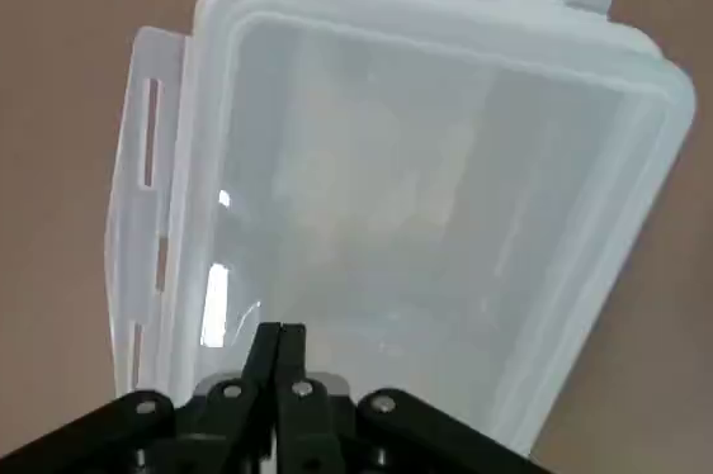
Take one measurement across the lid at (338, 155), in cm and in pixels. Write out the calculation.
Physical size ≈ 26.2 cm
Edges: (123, 124), (651, 201)
Size in the image = √((651 - 123)² + (201 - 124)²) = 534 px
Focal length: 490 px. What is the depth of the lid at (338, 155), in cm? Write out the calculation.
Distance = focal length · physical size / size in the image = 490 · 26.2 / 534 = 24.0 cm
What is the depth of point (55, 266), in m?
0.306
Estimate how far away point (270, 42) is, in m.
0.205
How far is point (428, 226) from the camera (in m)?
0.266
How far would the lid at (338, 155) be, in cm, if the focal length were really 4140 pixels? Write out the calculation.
Distance = focal length · physical size / size in the image = 4140 · 26.2 / 534 = 203.1 cm
